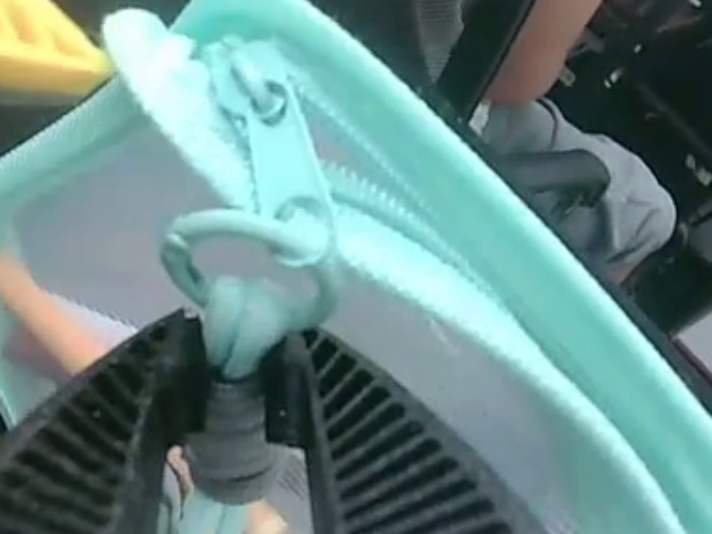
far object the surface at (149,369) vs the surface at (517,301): surface at (517,301)
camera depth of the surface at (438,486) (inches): 3.7
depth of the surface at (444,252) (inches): 5.6
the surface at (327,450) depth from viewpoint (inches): 4.0
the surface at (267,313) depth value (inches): 4.8
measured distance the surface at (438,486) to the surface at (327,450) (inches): 0.5
